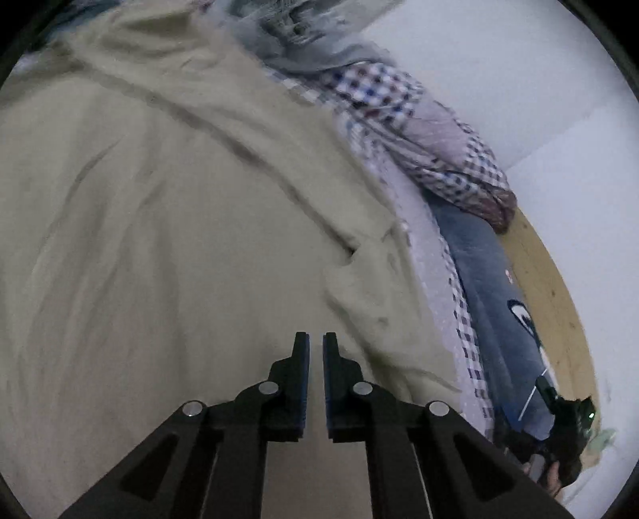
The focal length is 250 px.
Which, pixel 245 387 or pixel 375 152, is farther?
pixel 375 152

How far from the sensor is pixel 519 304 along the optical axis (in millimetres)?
549

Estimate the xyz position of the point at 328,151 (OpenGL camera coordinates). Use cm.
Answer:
(1.2, 14.8, -31.5)

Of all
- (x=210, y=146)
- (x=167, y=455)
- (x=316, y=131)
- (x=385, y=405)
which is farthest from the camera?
(x=316, y=131)

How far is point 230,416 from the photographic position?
6.1 centimetres

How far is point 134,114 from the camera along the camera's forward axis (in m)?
0.133

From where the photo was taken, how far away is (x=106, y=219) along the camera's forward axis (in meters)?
0.096

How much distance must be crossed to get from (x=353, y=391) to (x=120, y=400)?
0.099 meters

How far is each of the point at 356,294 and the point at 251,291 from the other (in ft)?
0.317

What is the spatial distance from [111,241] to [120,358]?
60 mm

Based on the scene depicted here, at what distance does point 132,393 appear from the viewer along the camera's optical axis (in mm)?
72

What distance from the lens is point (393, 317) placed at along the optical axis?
202mm

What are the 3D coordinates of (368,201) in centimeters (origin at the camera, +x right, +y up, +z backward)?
(6.2, 7.3, -30.2)

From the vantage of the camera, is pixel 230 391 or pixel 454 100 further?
pixel 454 100

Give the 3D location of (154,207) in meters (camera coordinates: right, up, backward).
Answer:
(-0.099, 0.034, -0.122)

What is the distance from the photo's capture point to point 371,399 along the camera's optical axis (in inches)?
2.65

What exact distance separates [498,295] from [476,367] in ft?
0.795

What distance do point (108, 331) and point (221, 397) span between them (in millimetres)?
65

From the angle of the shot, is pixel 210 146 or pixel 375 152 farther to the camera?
pixel 375 152

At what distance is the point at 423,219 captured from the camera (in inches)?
24.94

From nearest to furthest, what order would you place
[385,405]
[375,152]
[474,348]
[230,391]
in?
[385,405] → [230,391] → [474,348] → [375,152]

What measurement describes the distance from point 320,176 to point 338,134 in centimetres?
14.3

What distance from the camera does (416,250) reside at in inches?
17.24
